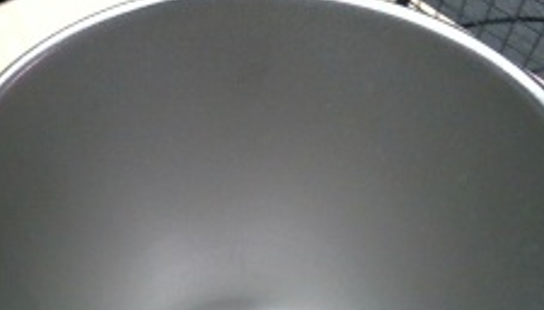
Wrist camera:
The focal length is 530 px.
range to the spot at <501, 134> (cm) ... 8.7
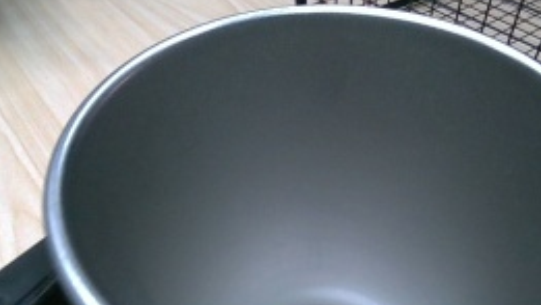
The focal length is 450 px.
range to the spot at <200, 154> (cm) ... 9.3
